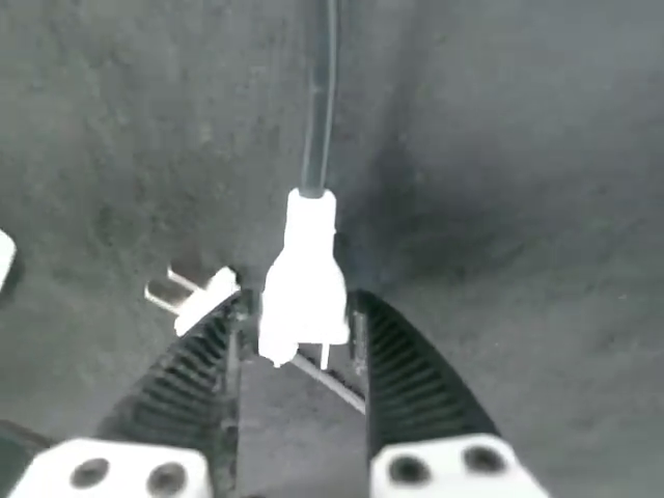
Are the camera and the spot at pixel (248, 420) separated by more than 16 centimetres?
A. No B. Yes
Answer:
B. Yes
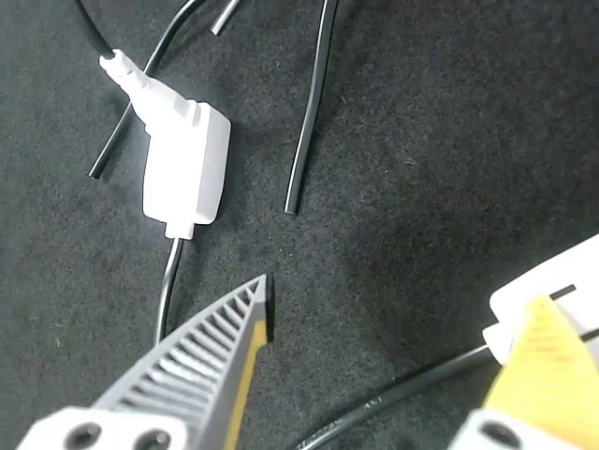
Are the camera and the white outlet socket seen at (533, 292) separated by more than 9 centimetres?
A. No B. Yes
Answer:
B. Yes
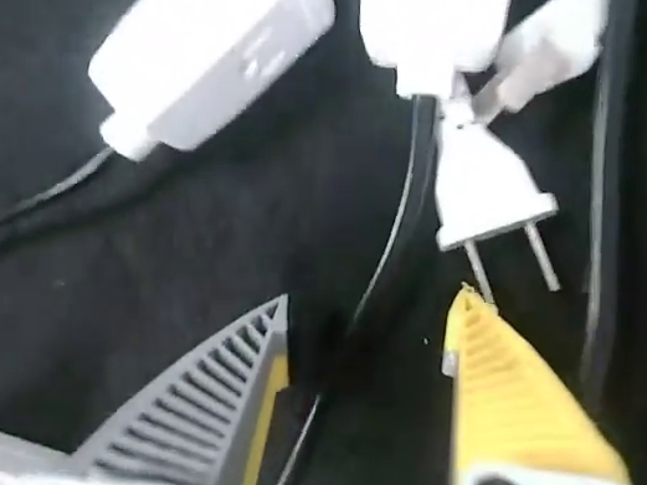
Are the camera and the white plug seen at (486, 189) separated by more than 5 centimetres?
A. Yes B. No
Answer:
A. Yes
